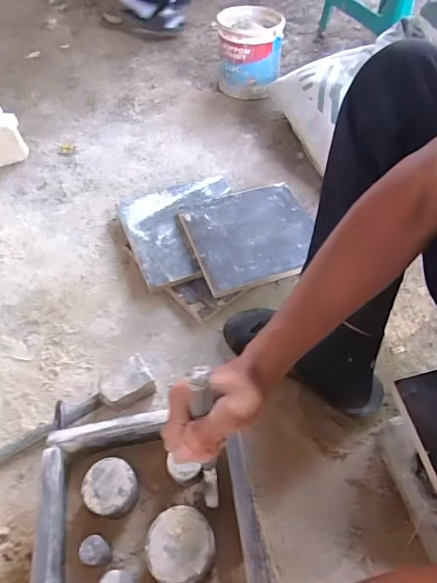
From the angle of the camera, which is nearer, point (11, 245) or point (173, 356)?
point (173, 356)

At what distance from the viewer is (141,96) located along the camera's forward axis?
120.0cm

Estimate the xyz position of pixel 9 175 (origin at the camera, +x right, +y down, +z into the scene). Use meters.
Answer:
(-0.477, -0.273, 1.014)

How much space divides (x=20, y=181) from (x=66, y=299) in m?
0.367

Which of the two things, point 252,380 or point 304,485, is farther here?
point 304,485

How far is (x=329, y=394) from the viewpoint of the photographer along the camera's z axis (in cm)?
63.9

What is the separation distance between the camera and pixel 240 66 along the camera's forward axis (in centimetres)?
114.0

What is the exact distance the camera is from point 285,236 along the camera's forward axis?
85.8 centimetres

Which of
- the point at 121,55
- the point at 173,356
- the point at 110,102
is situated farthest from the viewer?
the point at 121,55

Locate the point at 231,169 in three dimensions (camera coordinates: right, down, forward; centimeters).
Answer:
(3.2, -29.2, 101.3)

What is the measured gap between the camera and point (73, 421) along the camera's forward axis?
0.688 metres

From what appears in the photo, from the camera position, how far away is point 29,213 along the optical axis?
3.126ft

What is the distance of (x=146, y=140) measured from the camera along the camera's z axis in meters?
1.104

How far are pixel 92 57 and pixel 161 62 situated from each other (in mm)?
212

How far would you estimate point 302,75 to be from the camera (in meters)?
0.966

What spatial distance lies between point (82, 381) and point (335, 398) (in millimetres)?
401

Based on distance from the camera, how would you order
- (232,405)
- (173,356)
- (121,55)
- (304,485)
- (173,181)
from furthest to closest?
(121,55) → (173,181) → (173,356) → (304,485) → (232,405)

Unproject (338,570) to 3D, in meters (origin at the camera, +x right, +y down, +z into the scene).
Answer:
(0.156, 0.353, 0.596)

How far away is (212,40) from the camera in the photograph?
141.8 cm

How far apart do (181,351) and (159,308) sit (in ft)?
0.294

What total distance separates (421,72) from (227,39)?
0.791 m

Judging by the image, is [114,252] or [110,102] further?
[110,102]

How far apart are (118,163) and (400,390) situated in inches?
32.38
